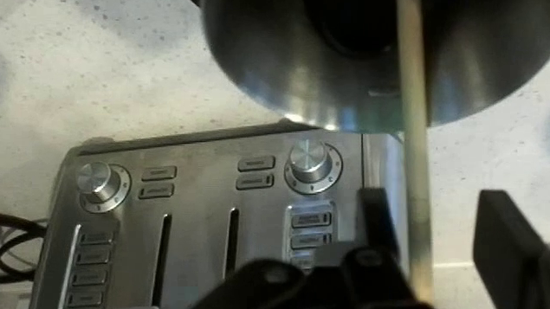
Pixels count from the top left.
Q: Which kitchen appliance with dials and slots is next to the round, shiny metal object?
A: A toaster
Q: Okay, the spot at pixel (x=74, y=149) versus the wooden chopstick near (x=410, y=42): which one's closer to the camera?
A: the wooden chopstick near (x=410, y=42)
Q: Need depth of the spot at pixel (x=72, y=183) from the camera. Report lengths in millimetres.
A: 458 mm
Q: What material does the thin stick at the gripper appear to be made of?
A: Wood
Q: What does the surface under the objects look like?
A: It is a pale, speckled countertop.
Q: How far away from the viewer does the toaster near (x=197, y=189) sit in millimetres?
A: 424 mm
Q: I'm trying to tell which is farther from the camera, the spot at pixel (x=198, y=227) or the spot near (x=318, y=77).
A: the spot at pixel (x=198, y=227)
